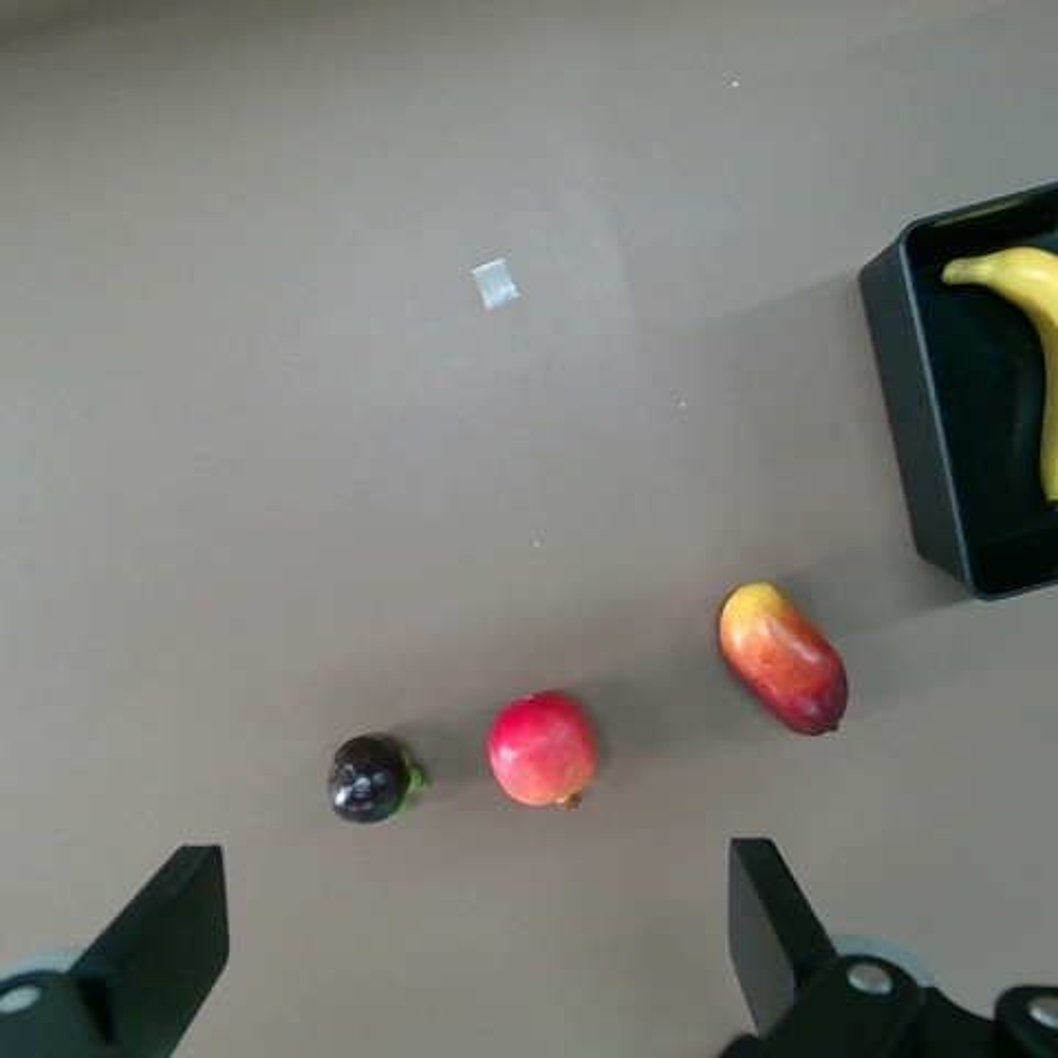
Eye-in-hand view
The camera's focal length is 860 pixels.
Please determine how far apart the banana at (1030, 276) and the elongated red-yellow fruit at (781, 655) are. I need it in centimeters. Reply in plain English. As the crow flies, the banana at (1030, 276) to the elongated red-yellow fruit at (781, 655) is 30.6cm.
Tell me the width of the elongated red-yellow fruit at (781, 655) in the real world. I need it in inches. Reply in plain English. Measured across, the elongated red-yellow fruit at (781, 655) comes to 2.4in.
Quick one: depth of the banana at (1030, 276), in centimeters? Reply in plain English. From the viewpoint of this photo, the banana at (1030, 276) is 57.2cm away.
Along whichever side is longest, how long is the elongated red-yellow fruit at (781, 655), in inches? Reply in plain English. The real-world length of the elongated red-yellow fruit at (781, 655) comes to approximately 4.4in.
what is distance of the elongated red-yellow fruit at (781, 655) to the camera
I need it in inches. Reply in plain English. Along the camera's viewing axis, the elongated red-yellow fruit at (781, 655) is 23.4in out.
